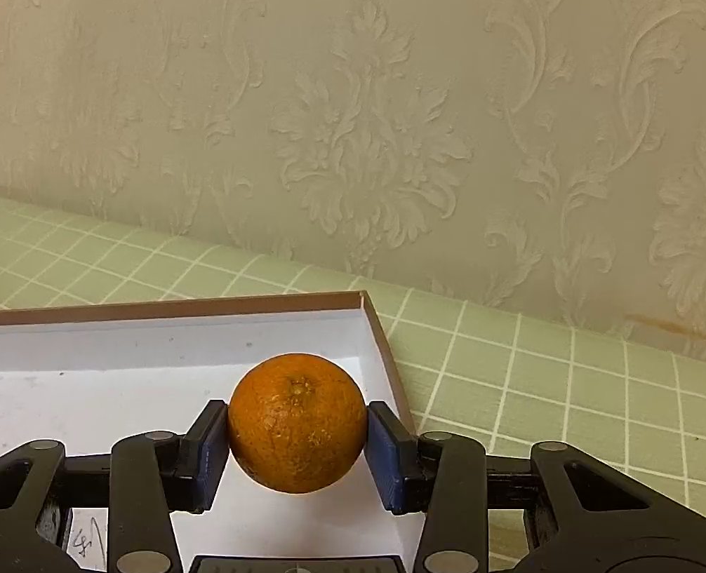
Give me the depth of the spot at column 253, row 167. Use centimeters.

38.6 centimeters

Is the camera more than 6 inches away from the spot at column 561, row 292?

Yes

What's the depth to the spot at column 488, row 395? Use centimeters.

28.2 centimeters

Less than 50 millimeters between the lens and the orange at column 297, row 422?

No

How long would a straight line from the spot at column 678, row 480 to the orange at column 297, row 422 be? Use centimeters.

22.8 centimeters

